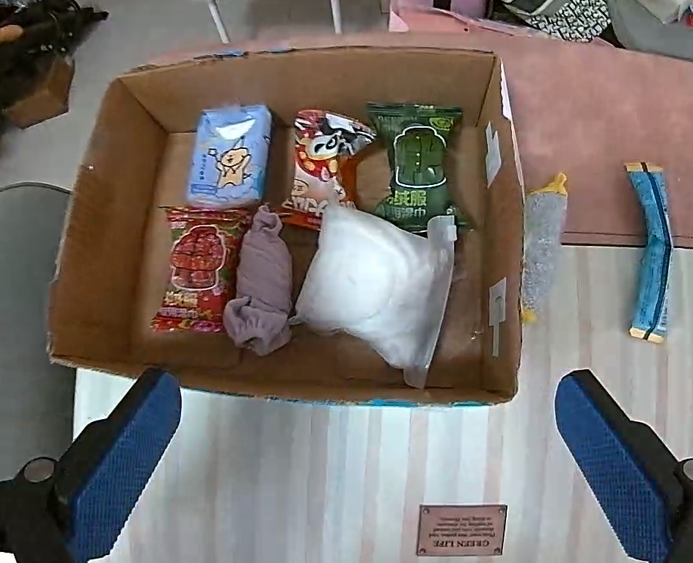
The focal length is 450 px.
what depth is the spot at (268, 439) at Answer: The depth is 346mm.
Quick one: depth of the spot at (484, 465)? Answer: The depth is 319mm.
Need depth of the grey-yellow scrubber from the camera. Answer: 293mm, roughly.
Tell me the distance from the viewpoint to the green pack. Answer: 319mm from the camera.
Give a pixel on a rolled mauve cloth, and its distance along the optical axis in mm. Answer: (264, 292), 331mm
